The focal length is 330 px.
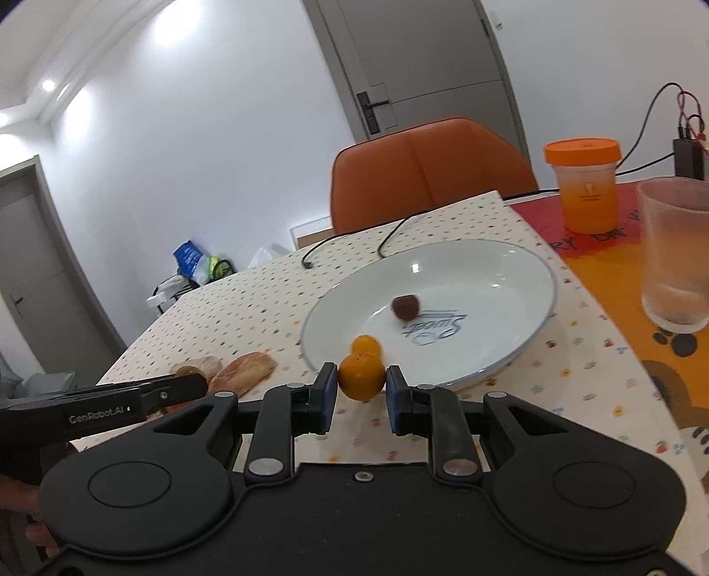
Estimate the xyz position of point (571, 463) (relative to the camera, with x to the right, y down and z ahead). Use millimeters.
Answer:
(42, 34, 51)

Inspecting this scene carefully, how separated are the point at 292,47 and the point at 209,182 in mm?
933

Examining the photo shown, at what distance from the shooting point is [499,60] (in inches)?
50.54

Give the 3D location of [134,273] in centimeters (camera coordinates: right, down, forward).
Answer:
(-179.3, -15.6, 212.6)

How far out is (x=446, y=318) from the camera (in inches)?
10.98

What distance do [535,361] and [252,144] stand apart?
185.1 cm

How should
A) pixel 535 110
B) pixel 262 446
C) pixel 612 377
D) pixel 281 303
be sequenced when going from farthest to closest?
pixel 535 110 → pixel 281 303 → pixel 612 377 → pixel 262 446

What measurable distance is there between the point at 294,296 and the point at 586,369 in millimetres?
359

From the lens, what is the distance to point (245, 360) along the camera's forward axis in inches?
11.81

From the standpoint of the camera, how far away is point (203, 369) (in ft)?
0.97

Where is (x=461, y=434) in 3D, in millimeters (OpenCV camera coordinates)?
(22, 33, 70)

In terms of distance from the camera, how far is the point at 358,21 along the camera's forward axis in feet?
4.18

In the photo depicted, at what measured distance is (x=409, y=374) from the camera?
237 millimetres

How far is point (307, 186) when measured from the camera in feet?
5.74

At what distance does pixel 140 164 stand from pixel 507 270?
2.33 metres

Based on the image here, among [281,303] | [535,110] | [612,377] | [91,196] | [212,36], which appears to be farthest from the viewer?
[91,196]

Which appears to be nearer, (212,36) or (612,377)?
(612,377)

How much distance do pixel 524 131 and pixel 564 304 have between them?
1633mm

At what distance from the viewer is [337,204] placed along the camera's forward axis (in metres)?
0.66

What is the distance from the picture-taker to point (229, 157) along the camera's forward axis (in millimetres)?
1693

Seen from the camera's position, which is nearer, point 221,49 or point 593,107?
point 593,107

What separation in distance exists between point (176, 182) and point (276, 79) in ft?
2.98

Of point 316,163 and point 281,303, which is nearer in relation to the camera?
point 281,303
